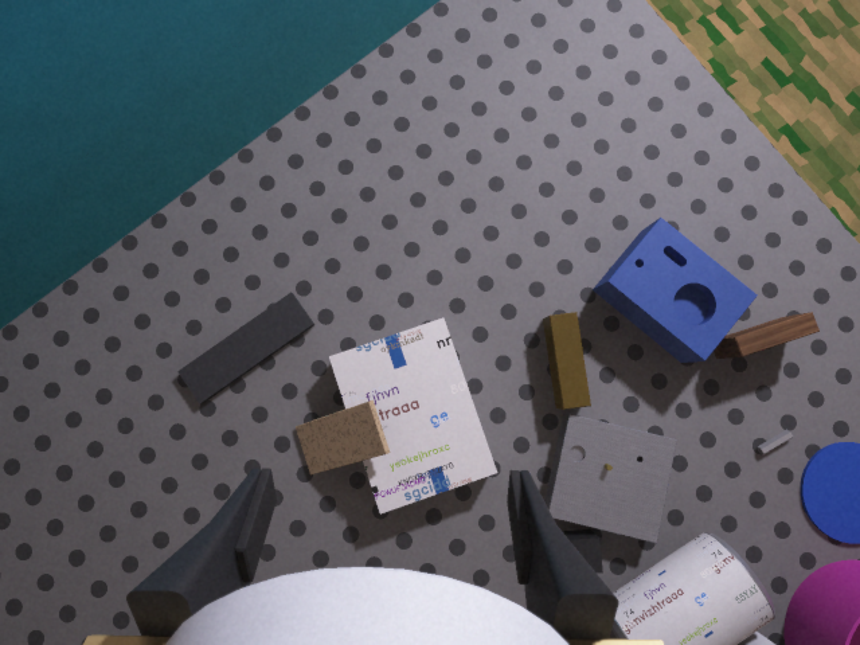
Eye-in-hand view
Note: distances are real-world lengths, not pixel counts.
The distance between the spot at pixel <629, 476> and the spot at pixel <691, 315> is 0.144 meters.
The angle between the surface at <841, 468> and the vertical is 90°.
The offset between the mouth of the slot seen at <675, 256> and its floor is 0.012 meters.
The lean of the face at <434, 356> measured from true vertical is 90°.
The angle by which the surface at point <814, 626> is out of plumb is 5°.
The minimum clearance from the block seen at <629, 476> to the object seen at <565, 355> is 0.005 meters.
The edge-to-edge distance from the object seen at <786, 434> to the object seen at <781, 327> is 0.076 meters.
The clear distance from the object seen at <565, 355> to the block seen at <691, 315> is 0.032 meters.
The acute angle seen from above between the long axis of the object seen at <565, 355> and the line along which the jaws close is 82°.
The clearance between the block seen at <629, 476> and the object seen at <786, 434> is 0.077 meters.
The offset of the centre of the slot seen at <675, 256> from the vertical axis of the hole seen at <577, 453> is 0.180 meters.
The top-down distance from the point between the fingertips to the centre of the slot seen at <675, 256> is 0.247 meters.
